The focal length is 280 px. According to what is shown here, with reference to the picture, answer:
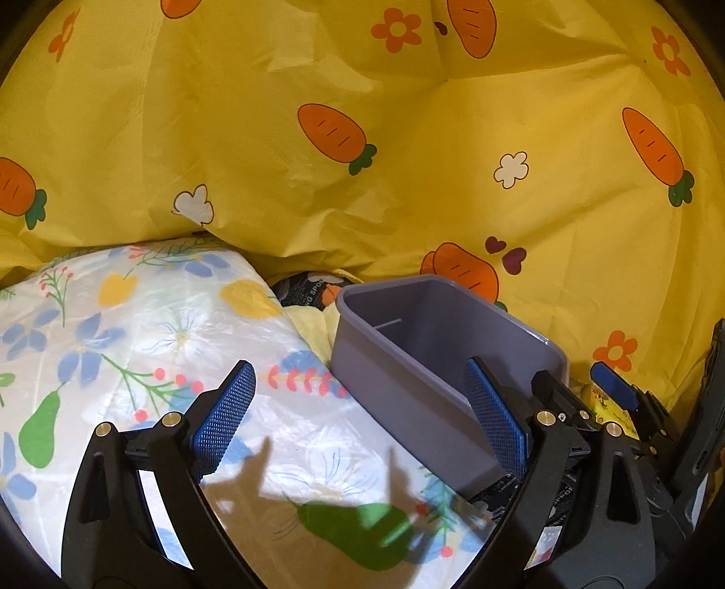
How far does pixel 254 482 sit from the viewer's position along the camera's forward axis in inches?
6.01

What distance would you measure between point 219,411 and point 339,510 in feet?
0.462

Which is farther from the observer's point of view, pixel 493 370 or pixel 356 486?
pixel 493 370

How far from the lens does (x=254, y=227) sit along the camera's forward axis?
395mm

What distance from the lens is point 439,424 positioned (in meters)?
0.182

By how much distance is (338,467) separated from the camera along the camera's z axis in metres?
0.181

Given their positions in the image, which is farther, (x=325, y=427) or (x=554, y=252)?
(x=554, y=252)

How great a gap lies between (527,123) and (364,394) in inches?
18.11

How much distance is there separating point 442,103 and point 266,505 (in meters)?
0.609

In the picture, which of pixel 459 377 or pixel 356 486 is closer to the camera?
pixel 356 486

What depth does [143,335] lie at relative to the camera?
0.215m

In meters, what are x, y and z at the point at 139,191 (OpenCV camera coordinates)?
(-0.258, -0.115, 0.234)

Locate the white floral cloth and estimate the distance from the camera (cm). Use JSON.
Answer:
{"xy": [136, 340], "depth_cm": 20.7}

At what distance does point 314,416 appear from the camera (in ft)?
0.711

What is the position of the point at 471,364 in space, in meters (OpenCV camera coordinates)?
(0.046, 0.031, 0.104)

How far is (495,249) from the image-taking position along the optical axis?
41.4 centimetres

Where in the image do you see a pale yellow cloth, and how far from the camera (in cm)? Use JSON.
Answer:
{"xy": [313, 326], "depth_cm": 39.2}

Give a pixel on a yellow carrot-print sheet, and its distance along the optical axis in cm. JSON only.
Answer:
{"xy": [408, 159], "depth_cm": 47.5}

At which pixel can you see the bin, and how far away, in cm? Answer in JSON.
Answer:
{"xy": [408, 363], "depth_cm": 18.8}

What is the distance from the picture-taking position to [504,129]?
1.171 feet

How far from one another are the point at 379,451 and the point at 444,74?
0.582 meters
